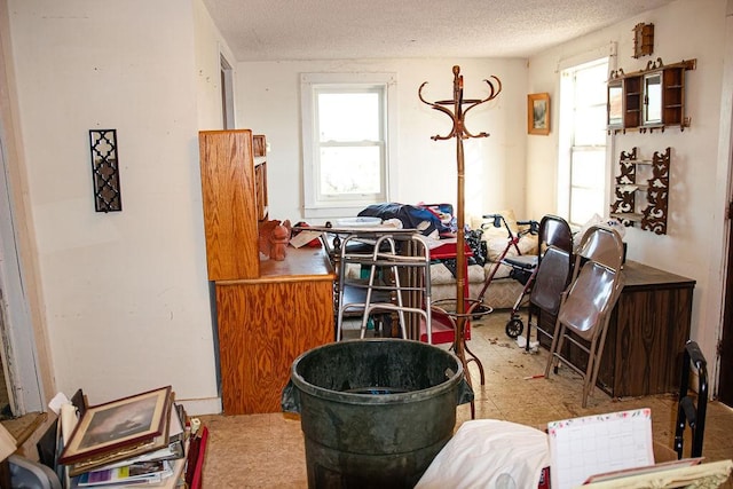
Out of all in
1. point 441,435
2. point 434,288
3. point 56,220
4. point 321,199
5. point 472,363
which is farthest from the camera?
point 321,199

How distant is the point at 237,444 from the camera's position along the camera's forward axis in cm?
315

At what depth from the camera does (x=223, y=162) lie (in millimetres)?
3215

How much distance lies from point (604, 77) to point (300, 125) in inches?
105

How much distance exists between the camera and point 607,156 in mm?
4453

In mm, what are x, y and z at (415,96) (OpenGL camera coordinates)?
(461, 1398, -5945)

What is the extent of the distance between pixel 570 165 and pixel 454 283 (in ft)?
4.68

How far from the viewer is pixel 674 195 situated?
12.3 feet

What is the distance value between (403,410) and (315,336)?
5.58 feet

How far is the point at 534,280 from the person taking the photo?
4.73 metres

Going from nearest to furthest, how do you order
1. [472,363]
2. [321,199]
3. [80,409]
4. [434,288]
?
[80,409] < [472,363] < [434,288] < [321,199]

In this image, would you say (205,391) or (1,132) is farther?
(205,391)

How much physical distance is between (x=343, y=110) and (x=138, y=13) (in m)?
3.06

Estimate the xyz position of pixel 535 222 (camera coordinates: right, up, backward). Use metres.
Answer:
(1.39, 0.18, -5.15)

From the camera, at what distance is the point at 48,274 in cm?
326

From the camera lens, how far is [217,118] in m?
4.03

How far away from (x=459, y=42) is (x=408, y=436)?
396 cm

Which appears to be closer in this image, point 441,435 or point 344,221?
point 441,435

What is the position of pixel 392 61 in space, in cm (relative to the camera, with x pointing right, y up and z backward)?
(24, 171, -587)

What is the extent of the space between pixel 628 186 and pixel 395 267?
1.81 metres

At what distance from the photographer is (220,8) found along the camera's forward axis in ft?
12.0

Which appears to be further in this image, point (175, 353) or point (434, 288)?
point (434, 288)

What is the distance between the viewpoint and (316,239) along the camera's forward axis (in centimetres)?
436
